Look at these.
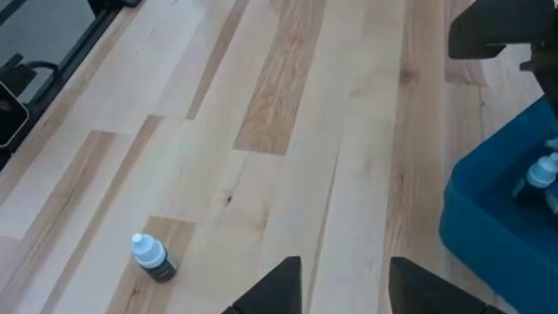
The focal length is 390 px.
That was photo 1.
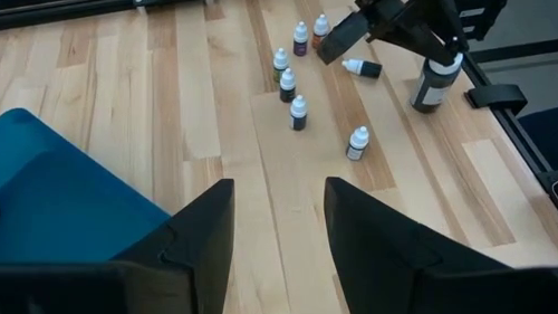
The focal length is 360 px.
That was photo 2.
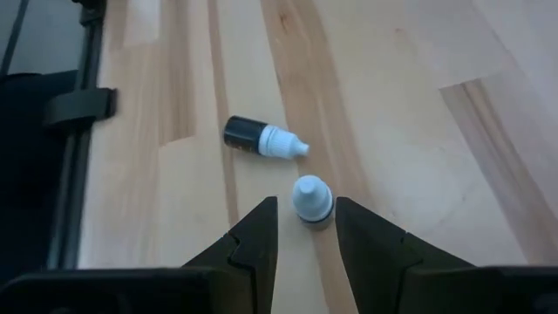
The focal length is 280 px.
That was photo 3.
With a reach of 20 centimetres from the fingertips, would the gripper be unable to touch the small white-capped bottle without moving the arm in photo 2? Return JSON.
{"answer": true}

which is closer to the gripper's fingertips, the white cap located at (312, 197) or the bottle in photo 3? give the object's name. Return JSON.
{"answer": "white cap"}

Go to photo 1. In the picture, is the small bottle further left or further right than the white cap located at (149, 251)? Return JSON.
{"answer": "right"}

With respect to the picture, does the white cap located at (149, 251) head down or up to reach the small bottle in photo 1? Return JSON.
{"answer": "up"}

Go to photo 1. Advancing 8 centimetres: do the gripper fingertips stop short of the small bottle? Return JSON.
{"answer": true}

